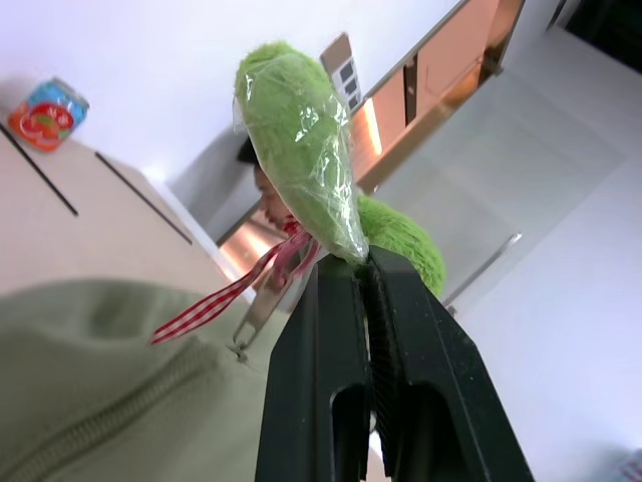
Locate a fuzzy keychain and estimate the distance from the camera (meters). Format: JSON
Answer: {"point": [302, 151], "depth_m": 0.08}
